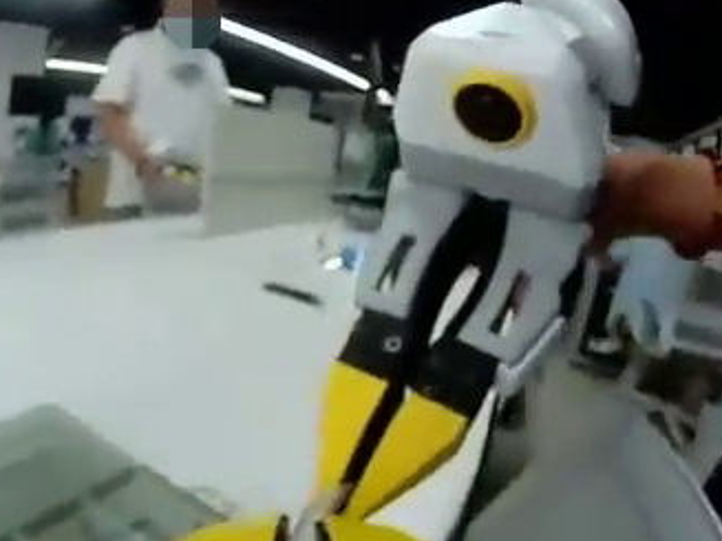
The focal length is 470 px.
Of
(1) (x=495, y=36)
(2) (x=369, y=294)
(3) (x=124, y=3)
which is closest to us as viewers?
(1) (x=495, y=36)

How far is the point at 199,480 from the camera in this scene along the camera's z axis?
0.332 m

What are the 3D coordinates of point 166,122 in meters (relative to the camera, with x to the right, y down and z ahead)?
(-0.668, -0.539, 1.509)

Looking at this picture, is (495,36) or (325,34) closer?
(495,36)

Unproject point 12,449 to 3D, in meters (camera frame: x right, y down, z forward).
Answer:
(-0.261, 0.132, 0.264)

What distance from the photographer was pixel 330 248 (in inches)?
50.78

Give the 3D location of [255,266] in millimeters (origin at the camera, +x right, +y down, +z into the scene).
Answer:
(-229, -11, 1004)

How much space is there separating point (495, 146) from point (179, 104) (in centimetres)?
163.8

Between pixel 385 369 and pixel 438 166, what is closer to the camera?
pixel 385 369

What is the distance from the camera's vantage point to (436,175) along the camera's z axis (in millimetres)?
177

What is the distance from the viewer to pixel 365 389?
0.487 ft

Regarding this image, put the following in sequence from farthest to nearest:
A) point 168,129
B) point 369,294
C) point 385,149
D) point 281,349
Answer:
point 385,149 > point 168,129 > point 281,349 > point 369,294

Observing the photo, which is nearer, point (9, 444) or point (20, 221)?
point (9, 444)

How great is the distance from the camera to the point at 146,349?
0.532 m

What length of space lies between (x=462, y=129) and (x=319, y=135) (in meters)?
1.538

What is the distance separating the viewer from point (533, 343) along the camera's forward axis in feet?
0.477

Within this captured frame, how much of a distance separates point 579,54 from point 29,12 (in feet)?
18.756

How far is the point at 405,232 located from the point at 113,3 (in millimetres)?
5518

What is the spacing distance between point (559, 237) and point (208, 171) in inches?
45.07

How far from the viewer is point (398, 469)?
0.133 metres

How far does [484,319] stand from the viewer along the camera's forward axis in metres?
0.155

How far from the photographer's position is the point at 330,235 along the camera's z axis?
1.493 meters

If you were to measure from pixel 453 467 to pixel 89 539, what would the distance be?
321 mm
